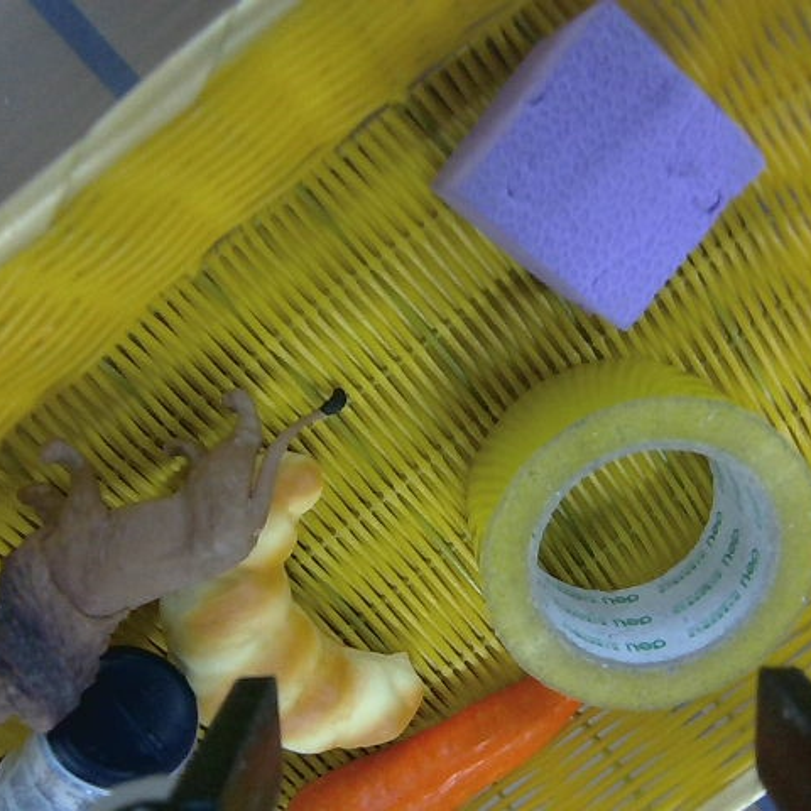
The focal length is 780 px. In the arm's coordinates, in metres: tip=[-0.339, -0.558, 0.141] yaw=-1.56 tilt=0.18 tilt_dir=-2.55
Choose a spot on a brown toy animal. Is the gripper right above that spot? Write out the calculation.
Brown toy animal: at (115, 558)
Where the gripper would land: (452, 482)
Gap right in the picture ≈ -0.102 m
Gap up in the picture ≈ 0.000 m
Picture right, in the arm's axes = (cos(yaw), sin(yaw)) = (cos(-1.56), sin(-1.56)) = (0.011, -1.000)
Picture up, in the arm's axes = (-sin(yaw), cos(yaw)) = (1.000, 0.011)
Move = gap right × picture right + gap up × picture up = -0.102 × (0.011, -1.000) + 0.000 × (1.000, 0.011) = (-0.001, 0.102) m
New position = tip + move = (-0.339, -0.558) + (-0.001, 0.102) = (-0.340, -0.456) m
Distance to move = √((-0.001)² + 0.102²) = 0.102 m
Lined up (within 0.02 m)? 0.102 ≥ 0.02, so no
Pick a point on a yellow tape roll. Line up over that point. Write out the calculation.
Yellow tape roll: at (636, 397)
Where the gripper would land: (452, 482)
Gap right in the picture ≈ 0.049 m
Gap up in the picture ≈ 0.041 m
Picture right, in the arm's axes = (cos(yaw), sin(yaw)) = (cos(-1.56), sin(-1.56)) = (0.011, -1.000)
Picture up, in the arm's axes = (-sin(yaw), cos(yaw)) = (1.000, 0.011)
Move = gap right × picture right + gap up × picture up = 0.049 × (0.011, -1.000) + 0.041 × (1.000, 0.011) = (0.042, -0.049) m
New position = tip + move = (-0.339, -0.558) + (0.042, -0.049) = (-0.297, -0.607) m
Distance to move = √(0.042² + (-0.049)²) = 0.065 m
Lined up already (within 0.02 m)? 0.065 ≥ 0.02, so no
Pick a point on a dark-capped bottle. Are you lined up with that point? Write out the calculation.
Dark-capped bottle: at (97, 727)
Where the gripper would land: (452, 482)
Gap right in the picture ≈ -0.113 m
Gap up in the picture ≈ -0.052 m
Picture right, in the arm's axes = (cos(yaw), sin(yaw)) = (cos(-1.56), sin(-1.56)) = (0.011, -1.000)
Picture up, in the arm's axes = (-sin(yaw), cos(yaw)) = (1.000, 0.011)
Move = gap right × picture right + gap up × picture up = -0.113 × (0.011, -1.000) + (-0.052) × (1.000, 0.011) = (-0.053, 0.112) m
New position = tip + move = (-0.339, -0.558) + (-0.053, 0.112) = (-0.392, -0.446) m
Distance to move = √((-0.053)² + 0.112²) = 0.124 m
Lined up (within 0.02 m)? 0.124 ≥ 0.02, so no
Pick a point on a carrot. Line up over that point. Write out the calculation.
Carrot: at (451, 752)
Where the gripper would land: (452, 482)
Gap right in the picture ≈ -0.003 m
Gap up in the picture ≈ -0.101 m
Picture right, in the arm's axes = (cos(yaw), sin(yaw)) = (cos(-1.56), sin(-1.56)) = (0.011, -1.000)
Picture up, in the arm's axes = (-sin(yaw), cos(yaw)) = (1.000, 0.011)
Move = gap right × picture right + gap up × picture up = -0.003 × (0.011, -1.000) + (-0.101) × (1.000, 0.011) = (-0.101, 0.002) m
New position = tip + move = (-0.339, -0.558) + (-0.101, 0.002) = (-0.440, -0.556) m
Distance to move = √((-0.101)² + 0.002²) = 0.101 m
Lined up already (within 0.02 m)? 0.101 ≥ 0.02, so no
